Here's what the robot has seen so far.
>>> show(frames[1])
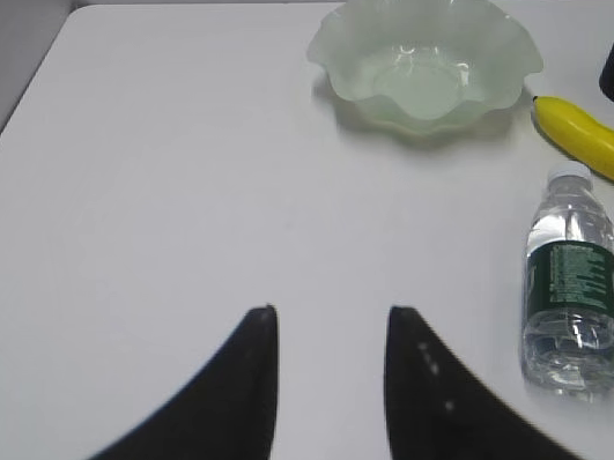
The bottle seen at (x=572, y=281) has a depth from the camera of 33.7 cm.
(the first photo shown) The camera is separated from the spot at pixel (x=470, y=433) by 7.5 cm.
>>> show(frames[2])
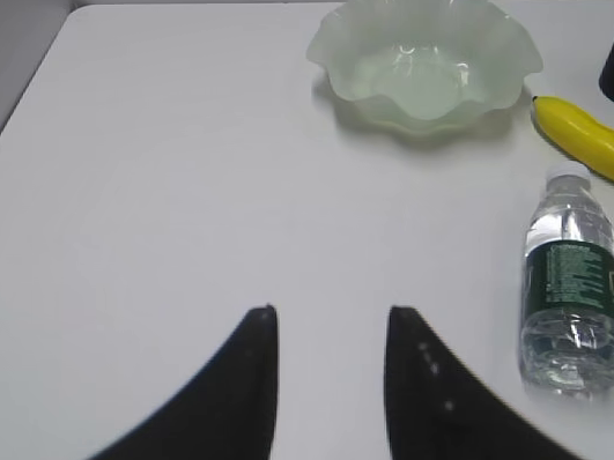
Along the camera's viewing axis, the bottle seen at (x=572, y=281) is 33.7 cm out.
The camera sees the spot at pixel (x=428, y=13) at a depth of 59.6 cm.
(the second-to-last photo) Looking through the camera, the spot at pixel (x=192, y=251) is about 44.3 cm away.
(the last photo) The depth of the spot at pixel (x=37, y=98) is 57.4 cm.
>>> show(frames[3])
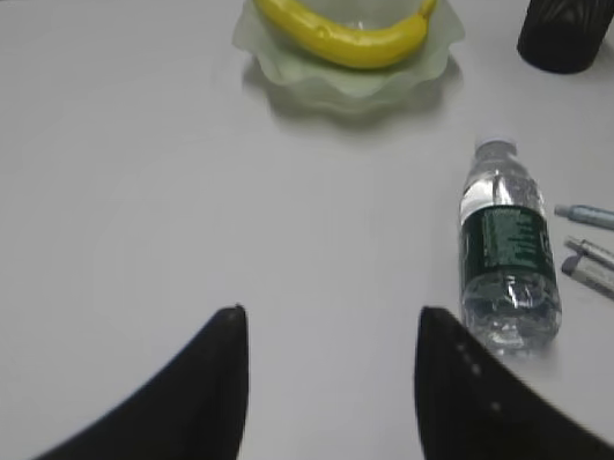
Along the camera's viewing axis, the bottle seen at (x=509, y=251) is 34.7 cm out.
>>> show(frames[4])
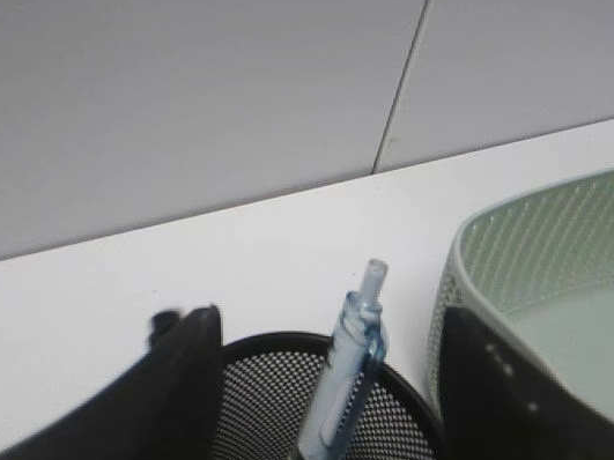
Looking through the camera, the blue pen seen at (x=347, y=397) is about 16.1 cm away.
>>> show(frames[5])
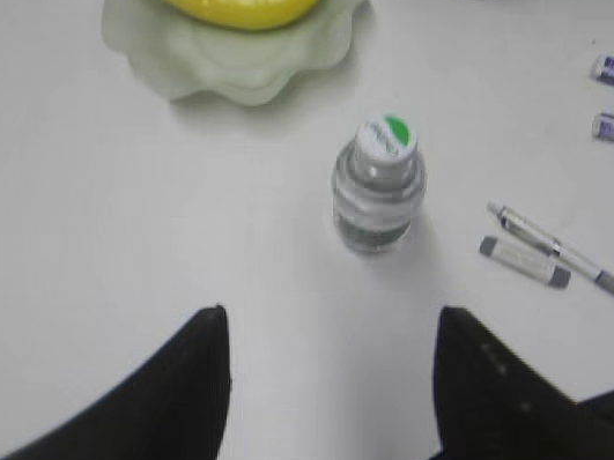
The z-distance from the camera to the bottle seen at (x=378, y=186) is 31.2 cm.
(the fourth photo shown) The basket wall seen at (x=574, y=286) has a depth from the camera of 32.0 cm.
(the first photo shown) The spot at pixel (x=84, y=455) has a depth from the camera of 34.9 cm.
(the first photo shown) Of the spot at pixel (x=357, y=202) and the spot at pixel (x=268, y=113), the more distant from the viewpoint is the spot at pixel (x=268, y=113).
